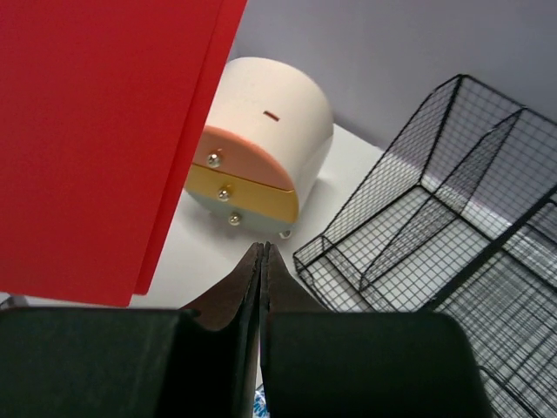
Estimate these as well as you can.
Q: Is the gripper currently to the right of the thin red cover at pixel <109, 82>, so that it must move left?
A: Yep.
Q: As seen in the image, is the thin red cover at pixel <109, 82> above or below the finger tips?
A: Above.
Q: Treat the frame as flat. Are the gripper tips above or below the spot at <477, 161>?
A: Below.
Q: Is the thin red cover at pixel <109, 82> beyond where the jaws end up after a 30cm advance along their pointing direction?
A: Nope.
